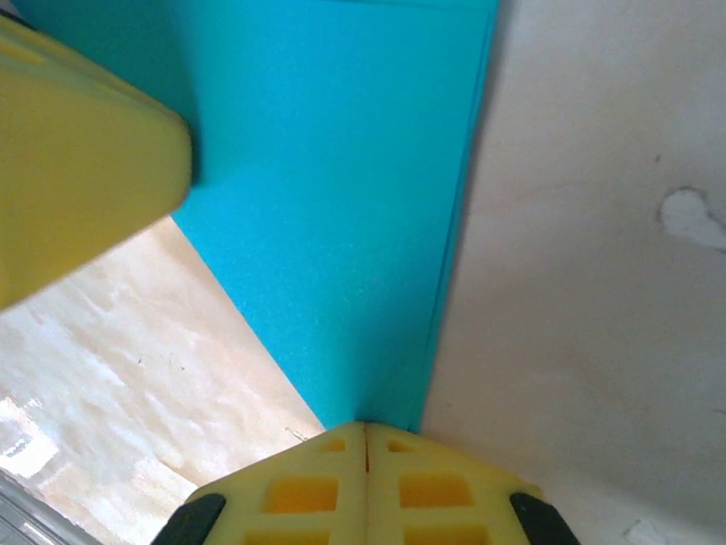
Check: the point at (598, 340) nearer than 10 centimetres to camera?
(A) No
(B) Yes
B
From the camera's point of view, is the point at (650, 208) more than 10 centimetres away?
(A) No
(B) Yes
A
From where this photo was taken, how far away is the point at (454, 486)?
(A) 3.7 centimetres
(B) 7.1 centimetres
B
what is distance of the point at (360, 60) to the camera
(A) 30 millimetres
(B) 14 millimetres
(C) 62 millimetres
C
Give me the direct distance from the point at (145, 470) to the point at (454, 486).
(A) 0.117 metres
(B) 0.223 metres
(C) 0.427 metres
A
